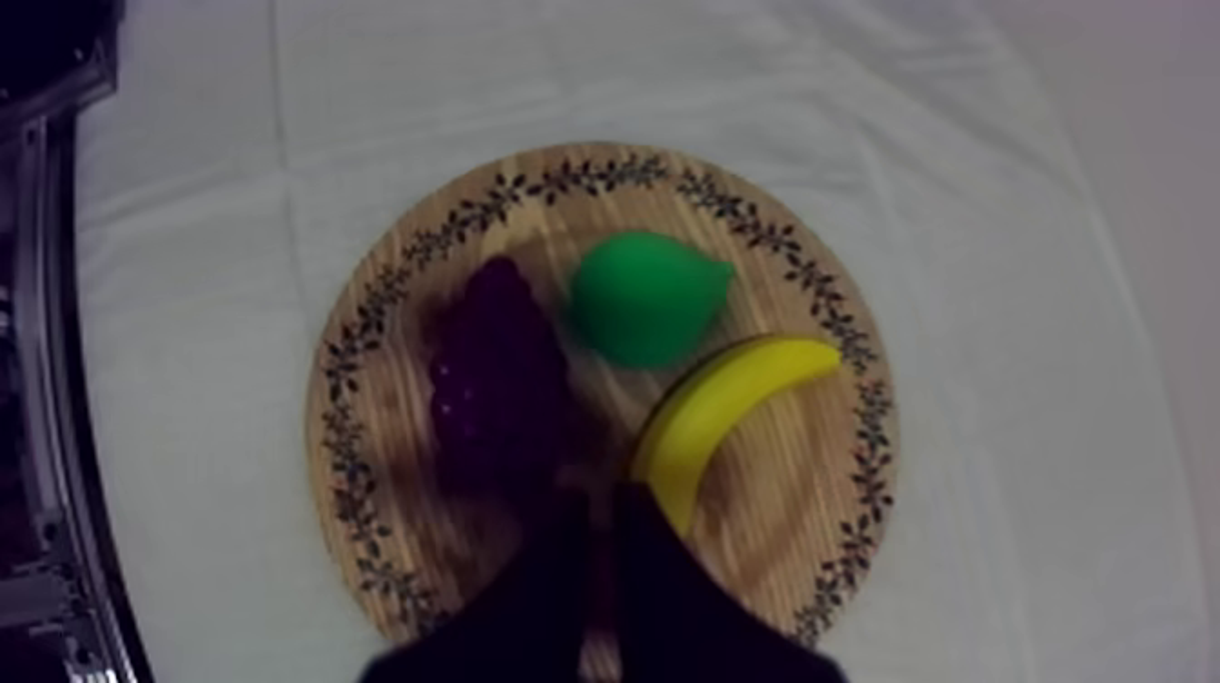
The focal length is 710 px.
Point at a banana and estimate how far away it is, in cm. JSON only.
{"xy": [718, 420], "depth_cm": 32.3}
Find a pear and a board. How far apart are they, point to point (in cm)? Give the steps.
Pear: at (650, 295), depth ≈ 31.2 cm
Board: at (371, 347), depth ≈ 33.2 cm
Offset in the image plane ≈ 13.9 cm
Depth offset = 33.2 - 31.2 = 2.0 cm
Total distance = √(offset in the image plane² + depth offset²) = √(13.9² + 2.0²) = 14.0 cm
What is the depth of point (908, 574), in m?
0.356
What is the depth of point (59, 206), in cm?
32.7
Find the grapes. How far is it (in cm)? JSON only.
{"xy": [496, 371], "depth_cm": 30.1}
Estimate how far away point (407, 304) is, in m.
0.341
